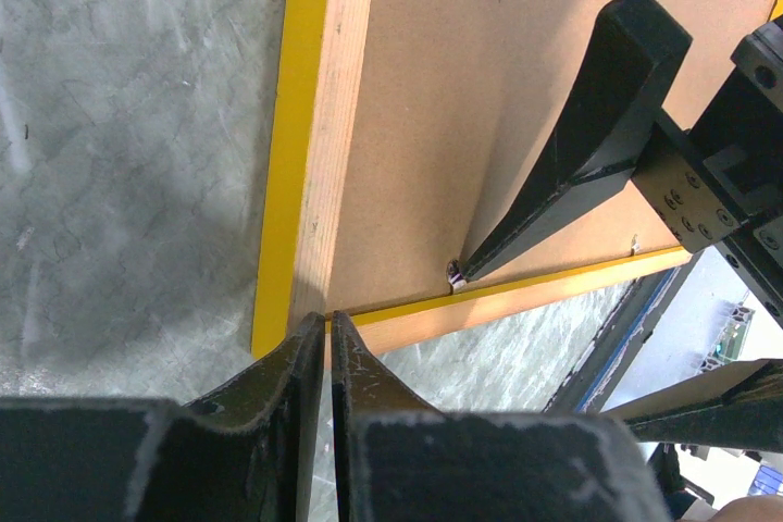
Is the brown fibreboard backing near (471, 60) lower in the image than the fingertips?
nope

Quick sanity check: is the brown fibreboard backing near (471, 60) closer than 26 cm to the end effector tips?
yep

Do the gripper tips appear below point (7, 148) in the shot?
yep

